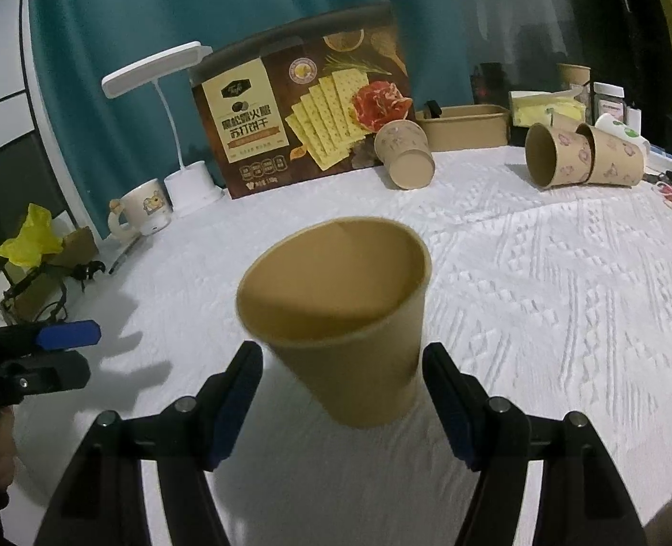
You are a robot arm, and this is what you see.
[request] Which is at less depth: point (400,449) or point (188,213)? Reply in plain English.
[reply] Point (400,449) is in front.
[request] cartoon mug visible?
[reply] yes
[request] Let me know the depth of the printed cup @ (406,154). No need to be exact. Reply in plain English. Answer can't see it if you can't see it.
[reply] It's 12 in away.
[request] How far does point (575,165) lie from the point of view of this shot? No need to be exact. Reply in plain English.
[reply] Looks like 9 in.
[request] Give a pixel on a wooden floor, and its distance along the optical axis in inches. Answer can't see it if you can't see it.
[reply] can't see it
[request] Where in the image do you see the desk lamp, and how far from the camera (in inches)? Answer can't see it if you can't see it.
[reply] (153,69), 11 in
